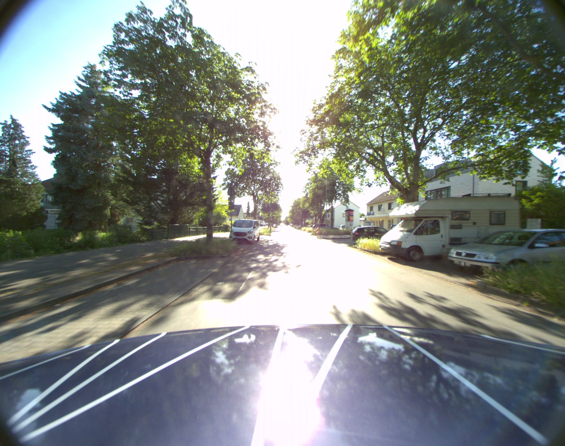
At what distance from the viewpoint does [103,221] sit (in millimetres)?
17332

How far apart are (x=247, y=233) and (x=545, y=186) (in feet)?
89.6

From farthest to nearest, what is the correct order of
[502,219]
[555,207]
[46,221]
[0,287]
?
1. [46,221]
2. [555,207]
3. [502,219]
4. [0,287]

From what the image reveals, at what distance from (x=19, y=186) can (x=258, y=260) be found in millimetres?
26750

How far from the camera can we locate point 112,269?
6.54m

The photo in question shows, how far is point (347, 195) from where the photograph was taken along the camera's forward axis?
95.7 feet

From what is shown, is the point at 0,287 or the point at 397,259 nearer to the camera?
the point at 0,287

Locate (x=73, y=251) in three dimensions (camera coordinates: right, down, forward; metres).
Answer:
(-9.46, 1.18, 8.94)

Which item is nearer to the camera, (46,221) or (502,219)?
(502,219)

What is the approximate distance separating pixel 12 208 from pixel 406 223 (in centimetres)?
3217

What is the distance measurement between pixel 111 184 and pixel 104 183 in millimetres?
3248

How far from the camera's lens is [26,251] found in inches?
315

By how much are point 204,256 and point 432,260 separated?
34.5 ft

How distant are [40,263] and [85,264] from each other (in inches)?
67.0

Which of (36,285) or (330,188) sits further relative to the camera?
(330,188)

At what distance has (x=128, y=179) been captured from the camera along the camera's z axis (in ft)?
54.4

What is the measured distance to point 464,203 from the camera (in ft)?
26.6

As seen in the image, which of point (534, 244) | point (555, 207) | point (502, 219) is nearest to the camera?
point (534, 244)

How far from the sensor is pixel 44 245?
28.6 feet

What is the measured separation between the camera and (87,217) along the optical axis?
16.5 m

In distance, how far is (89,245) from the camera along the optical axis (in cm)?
965

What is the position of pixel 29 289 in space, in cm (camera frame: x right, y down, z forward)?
(-572, 146, 447)

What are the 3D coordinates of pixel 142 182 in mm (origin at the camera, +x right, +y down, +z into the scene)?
(-10134, -3076, 14296)
